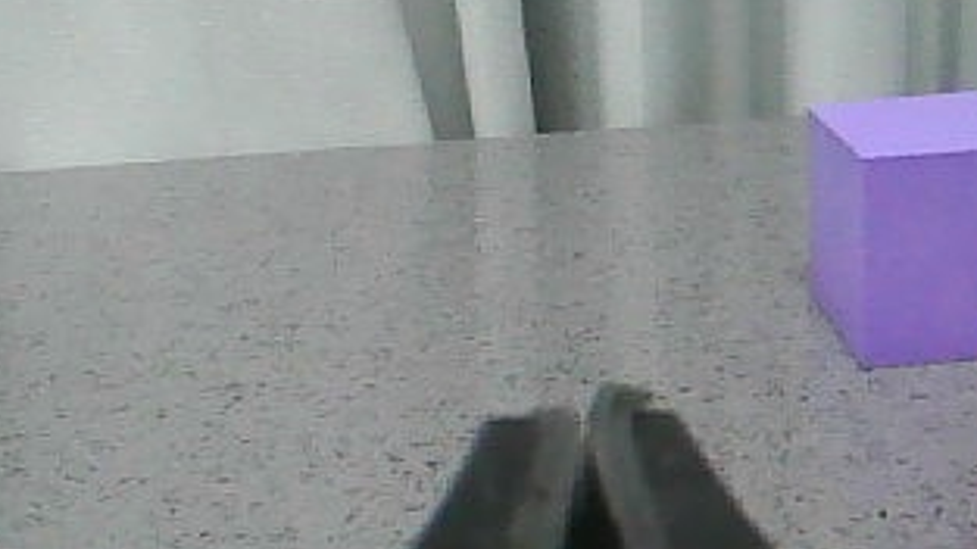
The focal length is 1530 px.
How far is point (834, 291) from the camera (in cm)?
44.4
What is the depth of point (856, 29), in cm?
67.6
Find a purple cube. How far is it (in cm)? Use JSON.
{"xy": [953, 194], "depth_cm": 40.3}
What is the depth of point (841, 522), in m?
0.339
